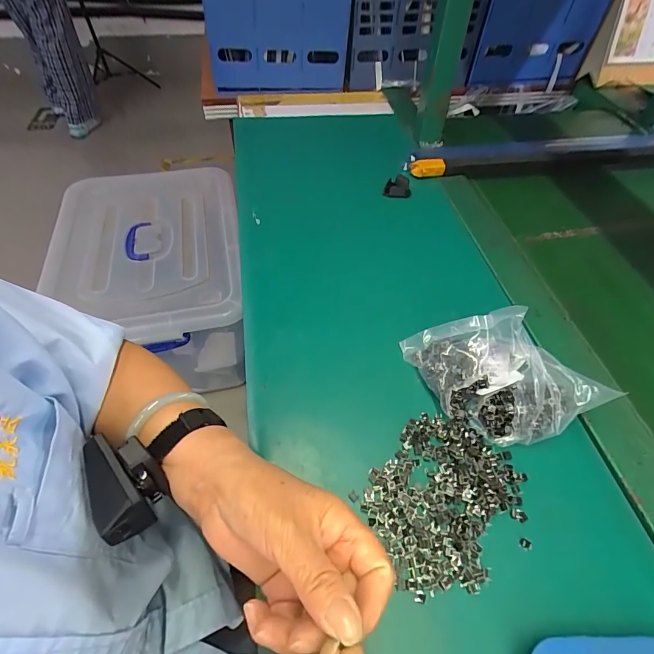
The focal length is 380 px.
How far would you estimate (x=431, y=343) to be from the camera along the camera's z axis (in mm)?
370

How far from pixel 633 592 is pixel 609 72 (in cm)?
98.4

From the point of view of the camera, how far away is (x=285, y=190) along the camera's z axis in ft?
3.10

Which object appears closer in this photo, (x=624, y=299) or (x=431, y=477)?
(x=431, y=477)

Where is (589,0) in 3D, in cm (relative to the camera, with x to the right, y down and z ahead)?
(52.2, -64.8, 74.5)

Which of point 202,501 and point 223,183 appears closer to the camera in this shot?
point 202,501

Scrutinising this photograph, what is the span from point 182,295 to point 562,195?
2.637ft

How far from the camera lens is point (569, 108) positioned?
2.681 feet

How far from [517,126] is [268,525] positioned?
94.5cm

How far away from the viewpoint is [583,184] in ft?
2.03

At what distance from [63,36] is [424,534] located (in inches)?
98.45

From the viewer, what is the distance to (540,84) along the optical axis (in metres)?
0.85

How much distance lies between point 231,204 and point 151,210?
236 millimetres

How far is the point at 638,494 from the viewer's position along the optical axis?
1.011ft

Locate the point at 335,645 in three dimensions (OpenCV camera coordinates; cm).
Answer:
(0.4, 15.1, 17.8)

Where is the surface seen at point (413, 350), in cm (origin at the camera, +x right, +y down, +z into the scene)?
(8.8, 2.4, 38.0)

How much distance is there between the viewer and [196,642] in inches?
12.67

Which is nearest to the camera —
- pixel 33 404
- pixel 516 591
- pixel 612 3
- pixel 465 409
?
pixel 33 404

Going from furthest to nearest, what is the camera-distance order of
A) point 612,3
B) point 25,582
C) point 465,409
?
point 612,3 → point 465,409 → point 25,582

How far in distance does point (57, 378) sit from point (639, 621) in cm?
43.6

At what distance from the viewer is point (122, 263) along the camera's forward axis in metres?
0.96

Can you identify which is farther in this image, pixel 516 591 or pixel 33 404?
pixel 516 591

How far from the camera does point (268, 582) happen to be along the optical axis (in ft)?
0.77
